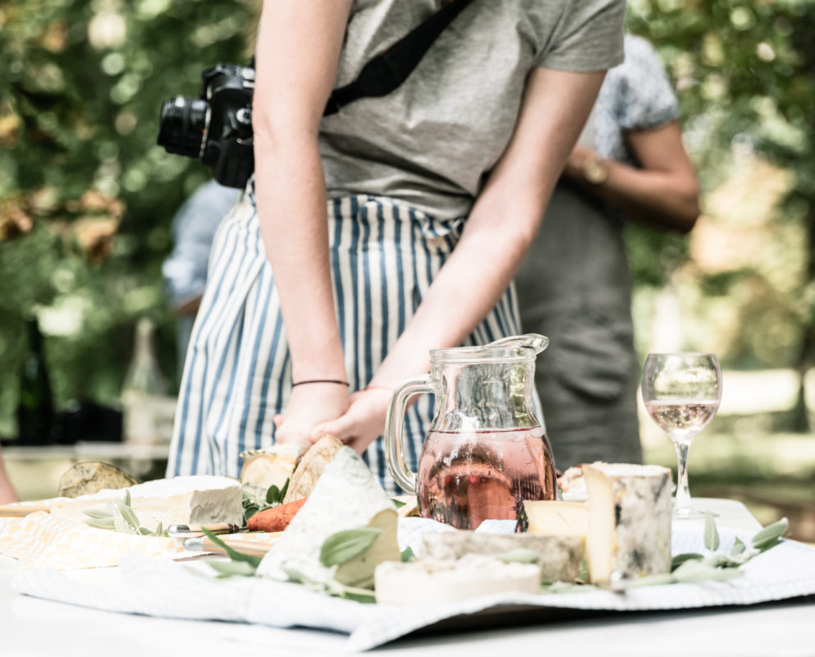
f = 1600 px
the depth at the wine glass at (681,407)?
=> ~5.5 feet.
Can u tell how long the wine glass at (681,407) is
=> ~0.6 feet.
how wide is the wine glass at (681,407), more than 0.51 feet?
=> No.
